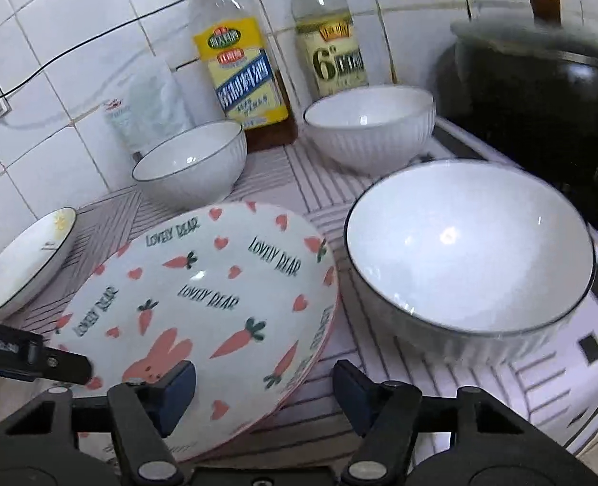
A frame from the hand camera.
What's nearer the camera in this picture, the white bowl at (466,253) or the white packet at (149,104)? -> white bowl
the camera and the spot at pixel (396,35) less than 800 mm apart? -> Yes
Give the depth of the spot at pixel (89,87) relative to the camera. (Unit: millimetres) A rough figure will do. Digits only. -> 403
